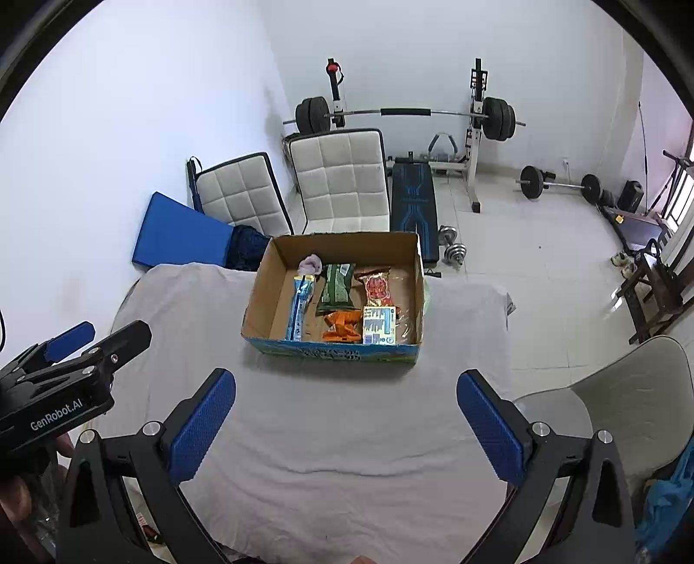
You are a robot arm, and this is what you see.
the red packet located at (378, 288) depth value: 54.7 centimetres
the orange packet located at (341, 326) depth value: 49.4 centimetres
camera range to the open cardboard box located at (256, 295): 51.8 centimetres
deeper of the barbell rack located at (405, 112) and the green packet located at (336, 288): the barbell rack
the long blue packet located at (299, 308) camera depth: 53.6 centimetres
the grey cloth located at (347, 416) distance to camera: 45.1 centimetres
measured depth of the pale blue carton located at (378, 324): 47.9 centimetres
